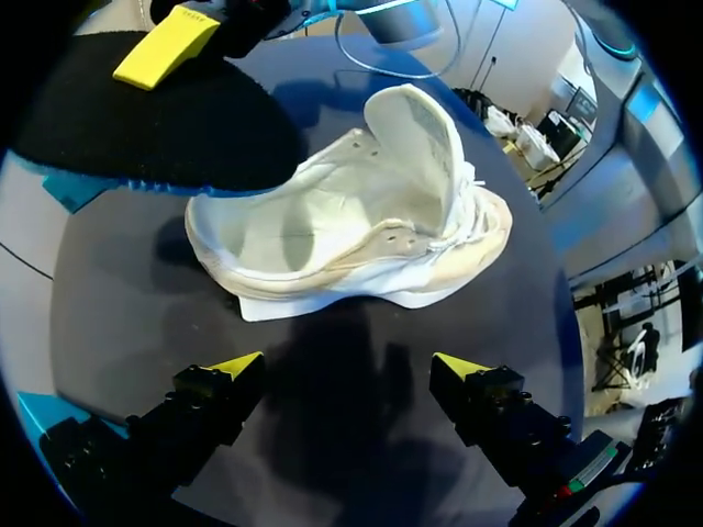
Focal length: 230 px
From this vantage point, how far off is the spot at pixel (372, 81)? Use a full sentence.
=> The distance between the lens and the spot at pixel (372, 81) is 0.363m.
the depth at the spot at pixel (462, 278)? Use a full sentence.
=> The spot at pixel (462, 278) is at a depth of 0.184m.
What's the 3D distance the spot at pixel (428, 367) to the spot at pixel (547, 235)? Use a full sentence.
=> A straight line from the spot at pixel (428, 367) to the spot at pixel (547, 235) would be 0.286m long.
Please report the distance between the lens and the spot at pixel (428, 367). Use a full sentence.
=> The distance from the camera to the spot at pixel (428, 367) is 0.194m.
Estimate the distance from the camera to the spot at pixel (547, 235). Use a full sentence.
=> The scene depth at the spot at pixel (547, 235) is 0.264m.
Give the range difference of the spot at pixel (402, 394) relative to the spot at pixel (354, 142). Use a full sentence.
=> Measured from the camera, the spot at pixel (402, 394) sits behind the spot at pixel (354, 142) by 0.054m.
what depth is the spot at pixel (436, 82) at
Use a full sentence.
=> From the viewpoint of this photo, the spot at pixel (436, 82) is 0.398m away.
